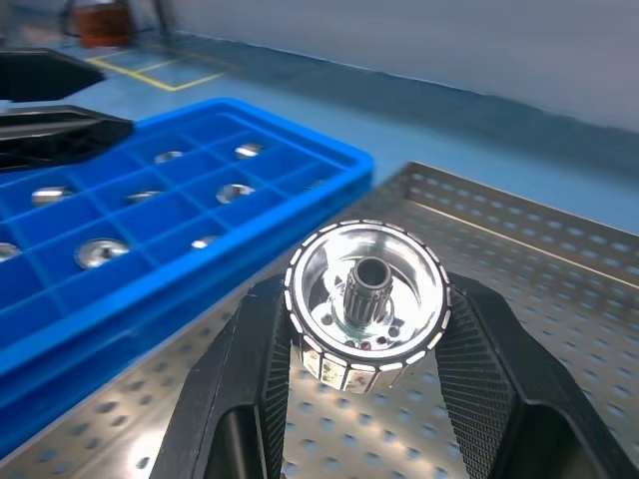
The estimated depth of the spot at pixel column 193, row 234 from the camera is 31.8 cm.
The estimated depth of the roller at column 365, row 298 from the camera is 7.8 cm.
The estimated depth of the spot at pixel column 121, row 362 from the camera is 24.1 cm.
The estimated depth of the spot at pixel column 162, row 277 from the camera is 24.3 cm.
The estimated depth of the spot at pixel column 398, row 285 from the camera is 8.8 cm.
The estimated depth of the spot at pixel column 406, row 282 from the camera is 8.8 cm.
